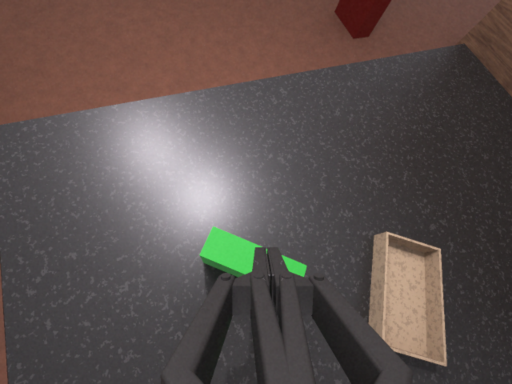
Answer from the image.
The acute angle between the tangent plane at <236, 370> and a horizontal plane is 0°.
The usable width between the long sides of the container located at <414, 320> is 2.5 inches.
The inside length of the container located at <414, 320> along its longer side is 4.5 inches.
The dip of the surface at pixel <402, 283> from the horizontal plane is 0°.
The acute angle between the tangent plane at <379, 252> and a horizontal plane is 90°.
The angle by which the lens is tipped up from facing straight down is 23°.
